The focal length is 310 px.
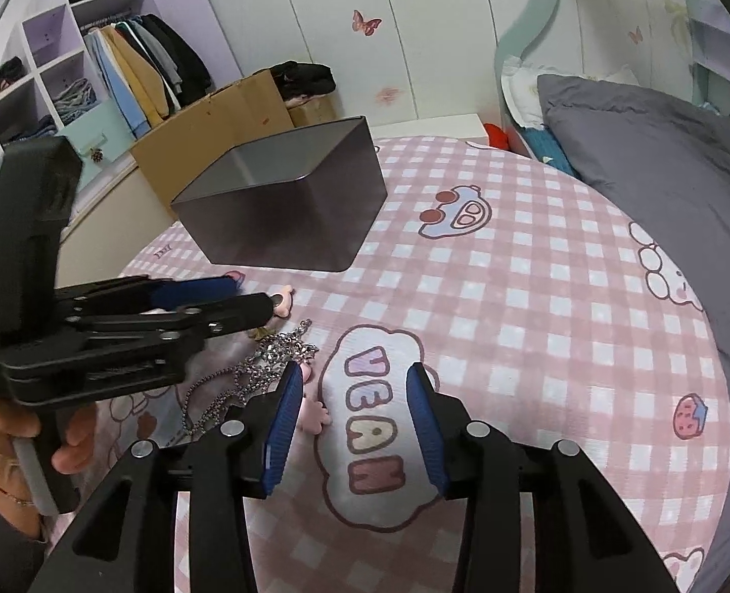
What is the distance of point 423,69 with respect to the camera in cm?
102.6

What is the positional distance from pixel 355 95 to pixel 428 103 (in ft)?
1.049

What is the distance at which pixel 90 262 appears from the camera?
668mm

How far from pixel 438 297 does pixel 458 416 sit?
0.085m

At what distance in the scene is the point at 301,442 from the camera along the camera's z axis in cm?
12.7

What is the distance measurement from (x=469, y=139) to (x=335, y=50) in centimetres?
68.8

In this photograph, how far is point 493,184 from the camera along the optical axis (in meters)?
0.216

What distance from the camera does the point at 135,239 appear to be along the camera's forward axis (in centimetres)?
82.7

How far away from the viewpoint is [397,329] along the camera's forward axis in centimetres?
15.4

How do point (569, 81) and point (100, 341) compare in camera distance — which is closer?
point (100, 341)

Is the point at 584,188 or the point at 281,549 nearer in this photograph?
the point at 281,549

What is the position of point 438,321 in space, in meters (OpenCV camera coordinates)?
(0.036, 0.012, 0.152)

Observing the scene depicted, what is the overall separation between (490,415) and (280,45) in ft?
4.914

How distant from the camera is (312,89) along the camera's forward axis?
3.227 ft

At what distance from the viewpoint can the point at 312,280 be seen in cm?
19.6

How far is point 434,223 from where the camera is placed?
0.661 ft

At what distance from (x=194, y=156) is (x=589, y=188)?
3.013 feet

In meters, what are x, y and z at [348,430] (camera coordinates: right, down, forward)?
(-0.007, 0.058, 0.126)

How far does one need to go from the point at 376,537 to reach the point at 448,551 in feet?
0.092

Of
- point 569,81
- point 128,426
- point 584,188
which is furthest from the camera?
point 569,81

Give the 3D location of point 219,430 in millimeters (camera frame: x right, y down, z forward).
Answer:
(-39, 36, 72)

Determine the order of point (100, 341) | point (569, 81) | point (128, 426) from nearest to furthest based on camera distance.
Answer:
point (100, 341) → point (128, 426) → point (569, 81)

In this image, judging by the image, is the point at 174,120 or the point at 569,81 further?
the point at 569,81
